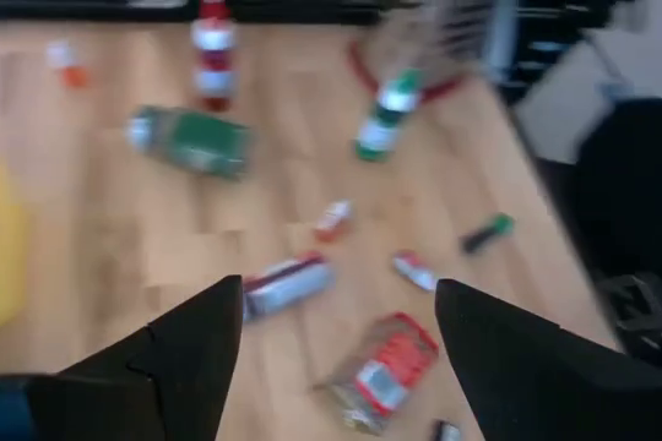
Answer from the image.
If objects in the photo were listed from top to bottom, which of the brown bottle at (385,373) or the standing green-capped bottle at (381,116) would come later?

The brown bottle.

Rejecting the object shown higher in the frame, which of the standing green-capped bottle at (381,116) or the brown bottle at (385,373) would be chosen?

The brown bottle.

